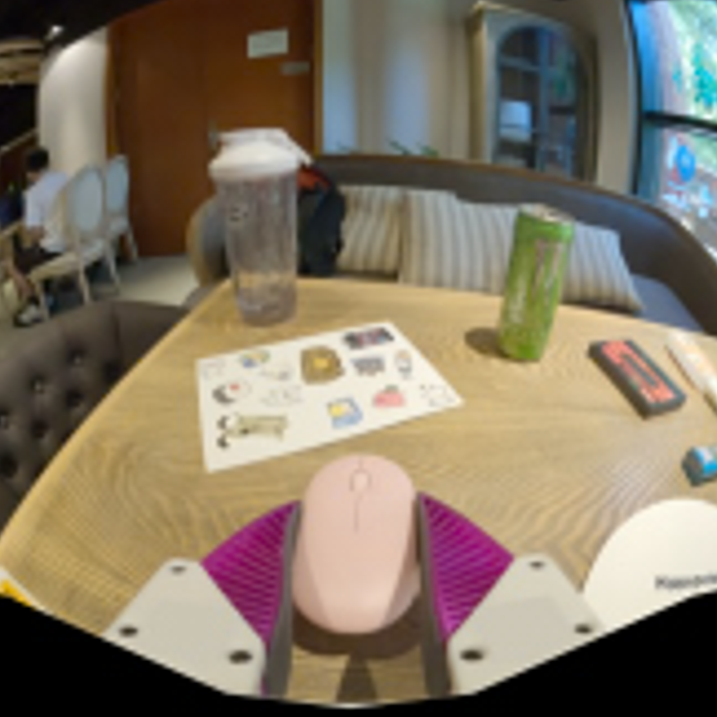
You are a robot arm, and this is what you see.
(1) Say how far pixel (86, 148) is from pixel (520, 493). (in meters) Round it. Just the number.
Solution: 3.7
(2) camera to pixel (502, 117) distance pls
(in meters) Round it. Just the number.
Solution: 1.9
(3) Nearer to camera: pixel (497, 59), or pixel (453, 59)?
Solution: pixel (497, 59)
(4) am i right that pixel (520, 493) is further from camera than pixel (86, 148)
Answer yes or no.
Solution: no
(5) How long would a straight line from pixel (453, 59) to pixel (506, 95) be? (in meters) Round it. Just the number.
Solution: 0.6
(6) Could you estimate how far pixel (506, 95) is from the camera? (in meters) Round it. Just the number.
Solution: 1.9
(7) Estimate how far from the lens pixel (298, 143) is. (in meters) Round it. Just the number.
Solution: 2.6
